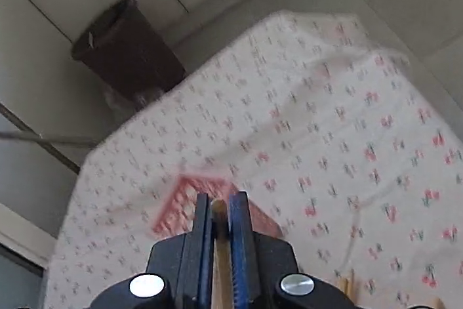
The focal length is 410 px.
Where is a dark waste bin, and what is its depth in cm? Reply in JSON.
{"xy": [121, 46], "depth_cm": 110.2}
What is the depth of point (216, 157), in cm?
53.6
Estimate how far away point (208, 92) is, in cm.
64.4
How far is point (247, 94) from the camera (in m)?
0.584
